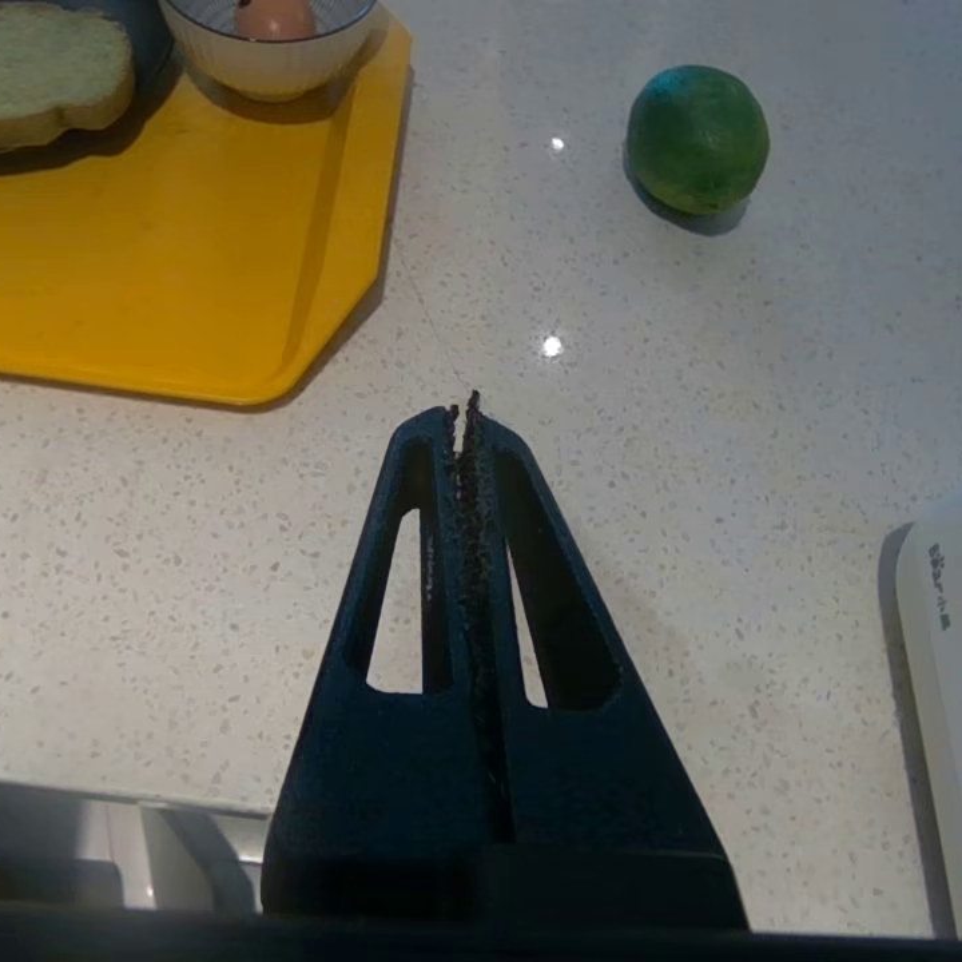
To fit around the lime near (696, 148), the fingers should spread 7 cm.
